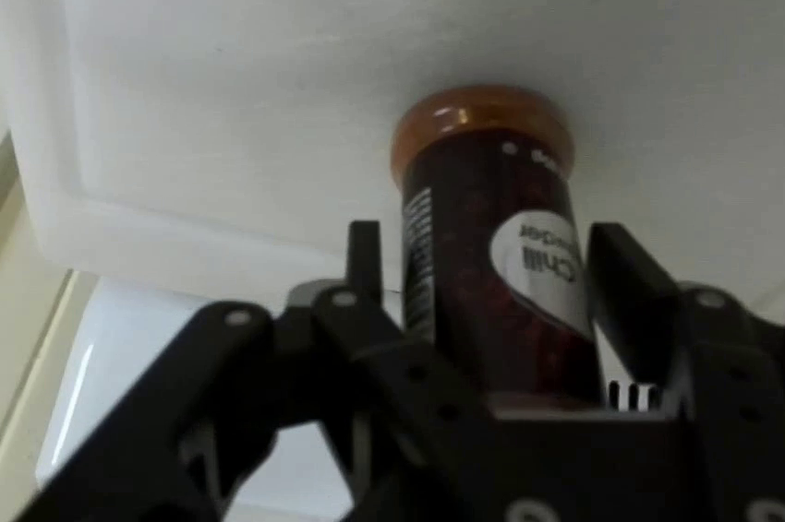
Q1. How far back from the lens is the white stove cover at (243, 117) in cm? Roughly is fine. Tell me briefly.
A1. 20 cm, roughly.

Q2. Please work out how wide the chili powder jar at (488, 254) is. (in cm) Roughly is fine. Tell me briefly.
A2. About 4 cm across.

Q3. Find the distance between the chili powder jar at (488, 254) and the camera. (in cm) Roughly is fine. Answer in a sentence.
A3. It's roughly 15 cm from the lens.

